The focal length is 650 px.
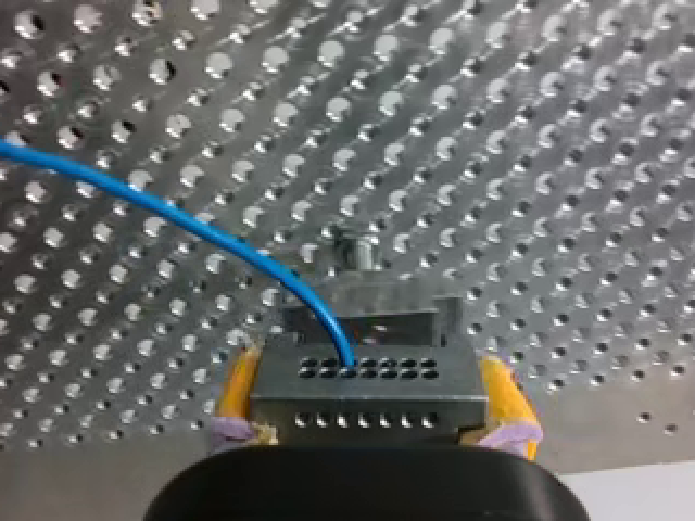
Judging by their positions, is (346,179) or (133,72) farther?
(346,179)

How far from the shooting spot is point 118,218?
26.4cm

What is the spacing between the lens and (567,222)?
0.273 m

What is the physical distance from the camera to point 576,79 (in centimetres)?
24.3

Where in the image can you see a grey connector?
(368, 380)

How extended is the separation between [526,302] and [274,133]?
0.135m

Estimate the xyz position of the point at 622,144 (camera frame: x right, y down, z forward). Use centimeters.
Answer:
(10.7, -4.5, 25.6)

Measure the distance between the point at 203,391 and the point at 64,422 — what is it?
2.76 inches

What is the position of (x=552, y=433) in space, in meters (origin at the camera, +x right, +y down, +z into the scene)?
(0.107, 0.090, 0.336)

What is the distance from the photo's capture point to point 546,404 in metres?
0.326

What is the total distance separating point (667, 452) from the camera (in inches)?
13.65

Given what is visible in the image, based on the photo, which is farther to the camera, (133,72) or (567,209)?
(567,209)

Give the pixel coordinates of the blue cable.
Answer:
(116,192)

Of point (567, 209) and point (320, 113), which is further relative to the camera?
point (567, 209)

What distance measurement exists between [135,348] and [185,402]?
0.126ft

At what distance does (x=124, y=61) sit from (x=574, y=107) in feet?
0.541

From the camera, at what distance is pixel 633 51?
239 mm

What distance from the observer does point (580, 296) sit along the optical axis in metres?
0.295

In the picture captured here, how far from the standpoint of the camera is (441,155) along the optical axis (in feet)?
0.839
